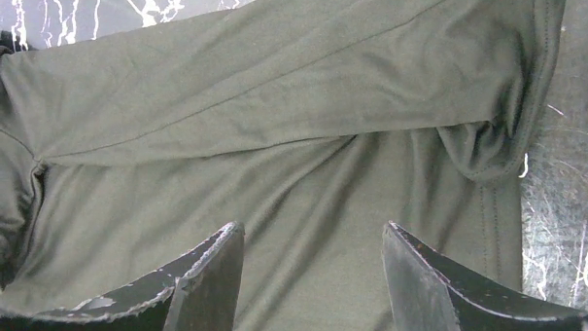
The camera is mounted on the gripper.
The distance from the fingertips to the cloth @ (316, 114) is 4.6 inches.
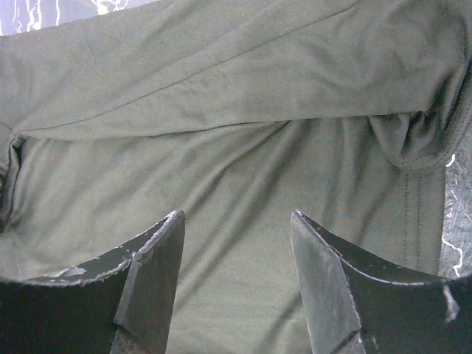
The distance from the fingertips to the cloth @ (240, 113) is 3.5 inches.
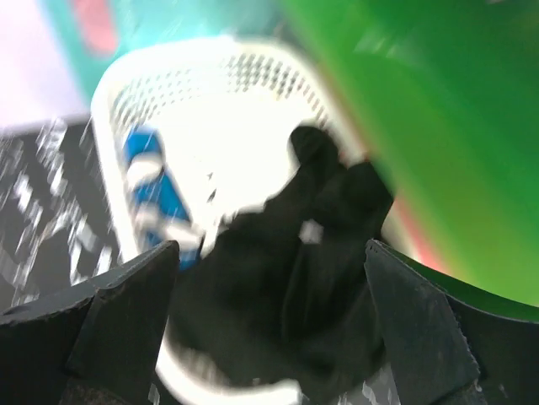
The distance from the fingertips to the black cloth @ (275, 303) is 3.4 inches.
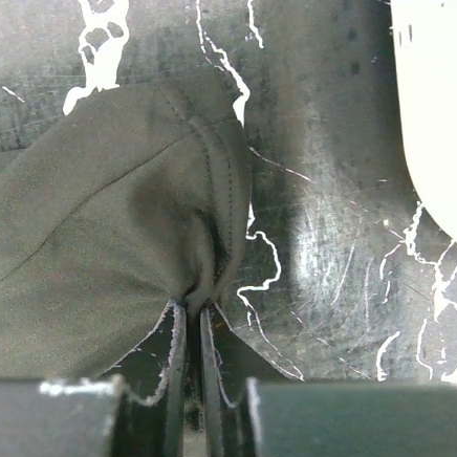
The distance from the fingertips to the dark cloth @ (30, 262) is 2.5 inches.
